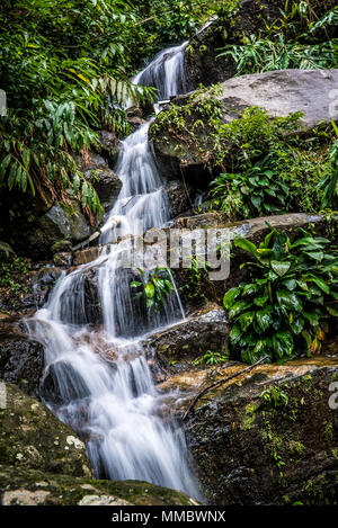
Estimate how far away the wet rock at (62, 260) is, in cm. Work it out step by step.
Opposite edges: (53, 259), (73, 259)
Real size: about 35.2 cm
Apparent size = 73 - 53 = 20 px
Focal length: about 300 px
Depth = focal length * real size / apparent size = 300 * 35.2 / 20 = 528.0 cm
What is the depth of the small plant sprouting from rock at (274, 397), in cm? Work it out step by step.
Opposite edges: (259, 397), (288, 397)
Real size: about 24.3 cm
Apparent size = 288 - 259 = 29 px
Depth = focal length * real size / apparent size = 300 * 24.3 / 29 = 251.4 cm
